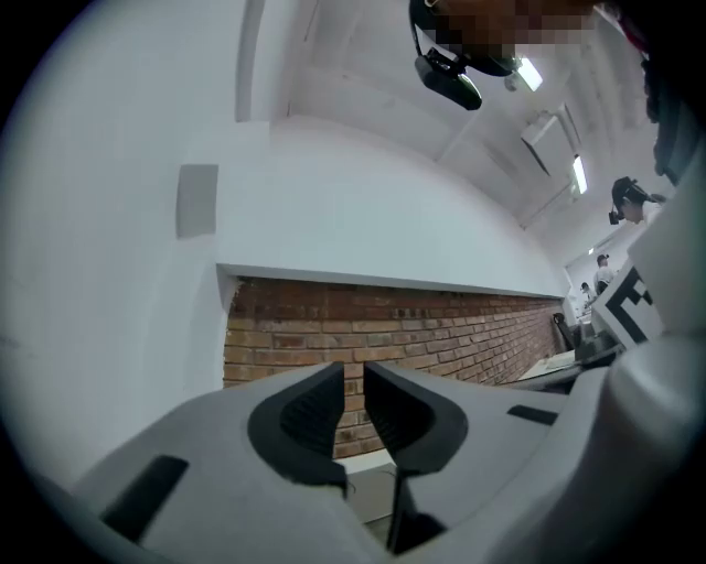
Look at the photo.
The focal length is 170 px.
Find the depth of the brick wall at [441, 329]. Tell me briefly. Roughly 81.3 centimetres from the viewpoint.
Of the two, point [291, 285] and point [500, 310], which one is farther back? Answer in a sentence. Point [500, 310] is further away.
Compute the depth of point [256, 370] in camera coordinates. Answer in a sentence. It's roughly 48.8 centimetres from the lens.
